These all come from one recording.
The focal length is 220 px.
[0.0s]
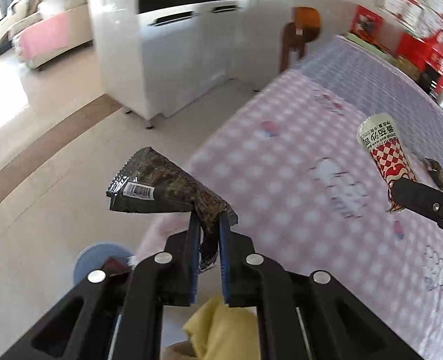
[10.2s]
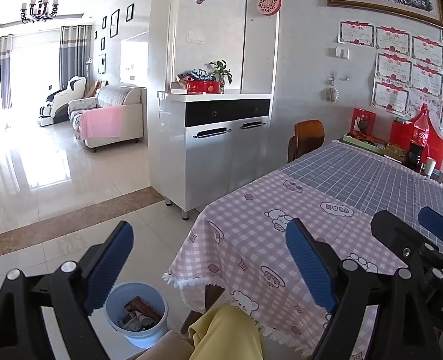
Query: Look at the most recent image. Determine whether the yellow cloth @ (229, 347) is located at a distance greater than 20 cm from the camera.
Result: Yes.
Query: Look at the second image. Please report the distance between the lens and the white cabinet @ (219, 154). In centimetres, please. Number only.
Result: 149.8
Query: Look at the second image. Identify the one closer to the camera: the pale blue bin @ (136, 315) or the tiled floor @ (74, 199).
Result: pale blue bin
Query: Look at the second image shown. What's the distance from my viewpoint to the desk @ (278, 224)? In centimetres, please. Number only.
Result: 45.1
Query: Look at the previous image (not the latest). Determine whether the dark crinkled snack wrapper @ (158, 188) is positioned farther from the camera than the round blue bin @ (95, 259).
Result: No.
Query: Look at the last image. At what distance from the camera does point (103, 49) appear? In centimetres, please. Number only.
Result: 341.6
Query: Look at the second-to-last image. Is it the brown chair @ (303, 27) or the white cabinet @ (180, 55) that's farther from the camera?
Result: white cabinet
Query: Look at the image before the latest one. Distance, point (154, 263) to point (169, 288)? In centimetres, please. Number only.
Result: 1.1
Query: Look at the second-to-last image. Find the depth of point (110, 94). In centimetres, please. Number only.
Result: 129.3
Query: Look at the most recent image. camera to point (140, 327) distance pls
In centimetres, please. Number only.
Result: 70.0
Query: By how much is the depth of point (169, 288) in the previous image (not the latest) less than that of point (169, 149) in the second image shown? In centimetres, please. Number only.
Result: 135.9
